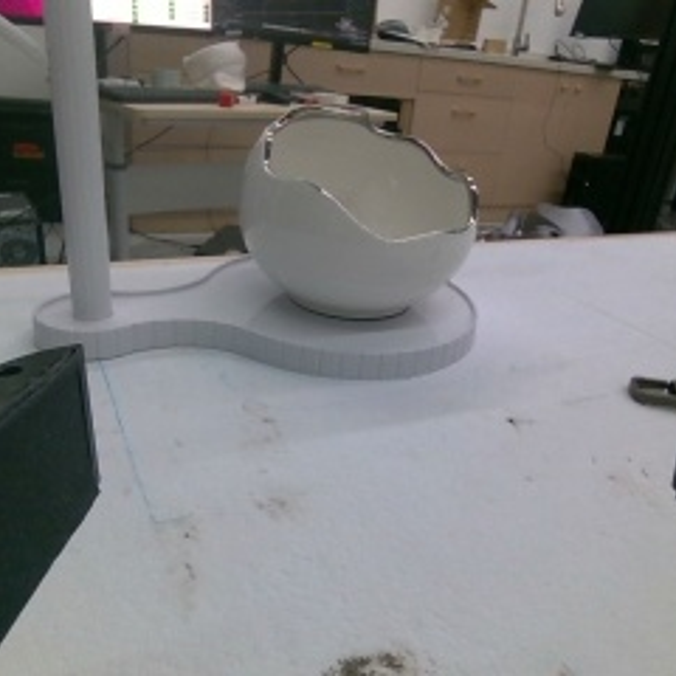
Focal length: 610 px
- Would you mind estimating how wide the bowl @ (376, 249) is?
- About 0.123 meters across.
